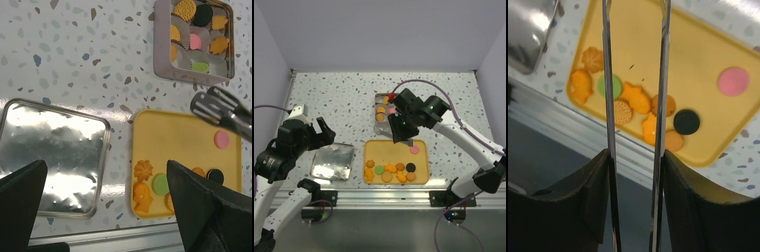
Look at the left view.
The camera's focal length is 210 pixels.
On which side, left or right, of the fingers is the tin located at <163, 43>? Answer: right
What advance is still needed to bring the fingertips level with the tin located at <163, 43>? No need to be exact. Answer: roughly 13 inches
